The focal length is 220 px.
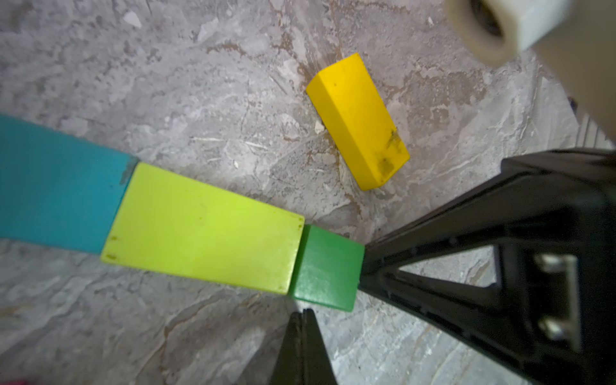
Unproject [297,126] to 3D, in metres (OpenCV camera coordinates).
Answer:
(-0.003, -0.032, 0.107)

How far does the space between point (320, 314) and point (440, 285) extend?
54 mm

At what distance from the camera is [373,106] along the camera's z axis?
4.33 inches

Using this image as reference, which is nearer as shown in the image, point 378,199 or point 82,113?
point 82,113

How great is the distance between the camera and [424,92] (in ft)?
0.50

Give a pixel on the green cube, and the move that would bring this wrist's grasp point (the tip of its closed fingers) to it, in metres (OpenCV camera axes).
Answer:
[326, 270], offset (0.010, -0.022, -0.006)

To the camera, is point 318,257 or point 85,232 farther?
point 318,257

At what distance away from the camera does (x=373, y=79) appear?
13.4 centimetres

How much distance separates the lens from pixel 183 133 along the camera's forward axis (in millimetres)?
85

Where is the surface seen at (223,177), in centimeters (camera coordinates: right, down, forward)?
(-3.3, -0.8, 9.0)

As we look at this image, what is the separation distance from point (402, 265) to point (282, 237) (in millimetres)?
53

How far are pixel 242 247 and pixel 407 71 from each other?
0.15 m

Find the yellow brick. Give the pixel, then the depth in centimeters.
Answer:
[358, 119], 10.5 centimeters

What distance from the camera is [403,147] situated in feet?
0.38

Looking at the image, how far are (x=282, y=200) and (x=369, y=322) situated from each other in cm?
7.7

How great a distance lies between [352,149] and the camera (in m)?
0.11

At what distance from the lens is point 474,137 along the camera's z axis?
0.18m

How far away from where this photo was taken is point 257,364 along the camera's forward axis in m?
0.09

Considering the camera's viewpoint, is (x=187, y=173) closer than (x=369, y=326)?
Yes
